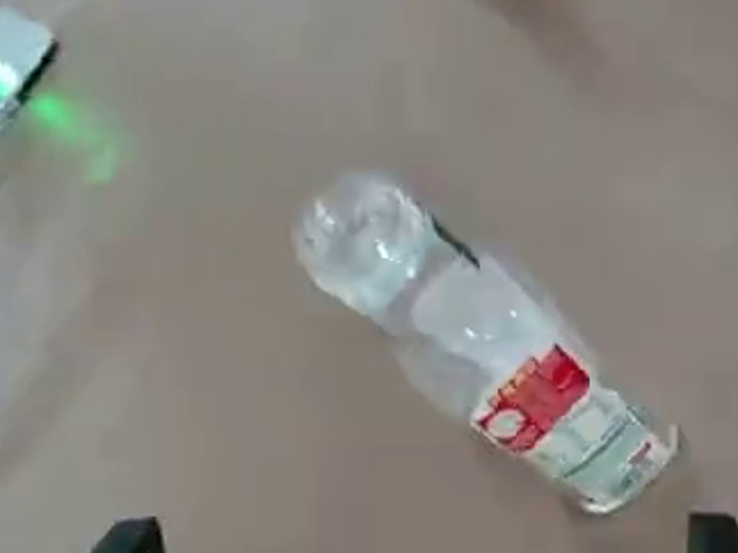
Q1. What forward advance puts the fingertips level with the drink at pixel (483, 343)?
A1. About 14.4 cm.

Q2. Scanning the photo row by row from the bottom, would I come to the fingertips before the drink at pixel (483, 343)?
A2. Yes.

